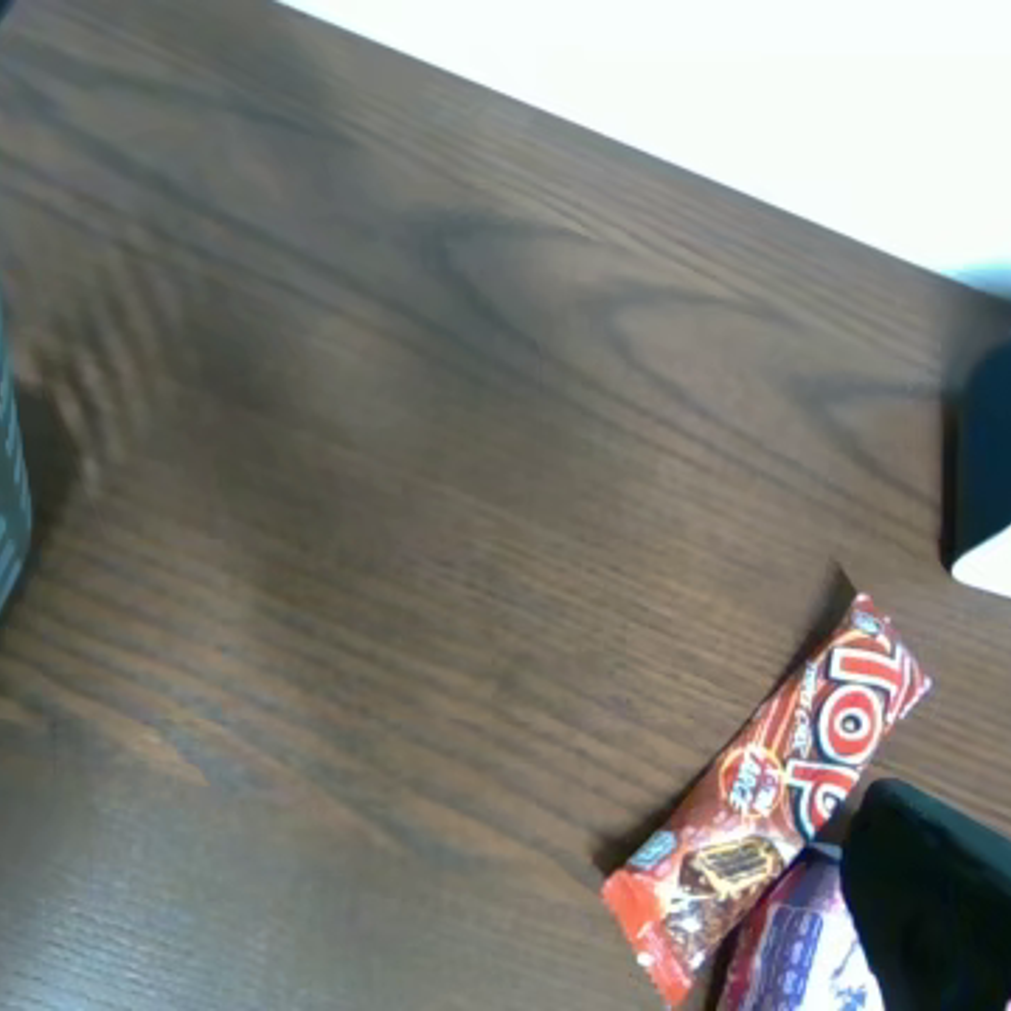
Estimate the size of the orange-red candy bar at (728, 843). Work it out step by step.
Actual span ≈ 16.2 cm
Endpoints: (635, 951), (901, 647)
Span in pixels = √((901 − 635)² + (951 − 647)²) = 404 px
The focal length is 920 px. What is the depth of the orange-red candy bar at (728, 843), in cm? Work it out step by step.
Depth = focal length × actual span / span in pixels = 920 × 16.2 / 404 = 36.9 cm
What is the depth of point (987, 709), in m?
0.41
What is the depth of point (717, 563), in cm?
39.5
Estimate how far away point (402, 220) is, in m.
0.41
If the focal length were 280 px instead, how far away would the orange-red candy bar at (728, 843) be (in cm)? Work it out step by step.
Depth = focal length × actual span / span in pixels = 280 × 16.2 / 404 = 11.2 cm
